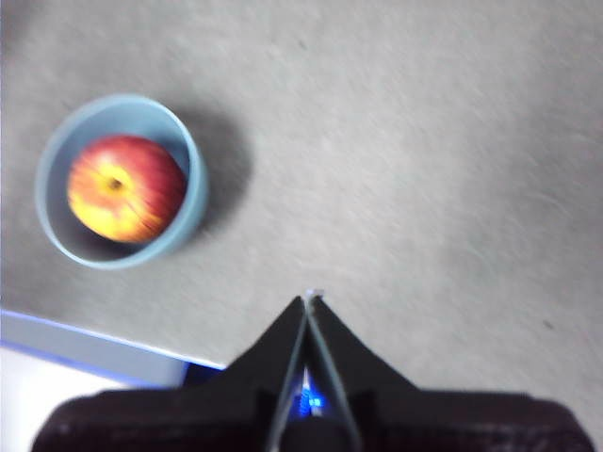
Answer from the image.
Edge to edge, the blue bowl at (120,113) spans 12 centimetres.
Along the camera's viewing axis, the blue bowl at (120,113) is 32 centimetres out.
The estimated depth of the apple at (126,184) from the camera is 29 centimetres.
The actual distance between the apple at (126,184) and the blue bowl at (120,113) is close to 7 centimetres.
